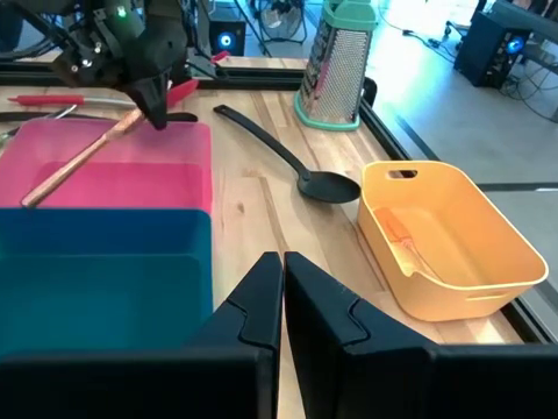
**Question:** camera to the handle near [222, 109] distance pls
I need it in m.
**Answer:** 0.69 m.

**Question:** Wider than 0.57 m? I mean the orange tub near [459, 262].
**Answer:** No.

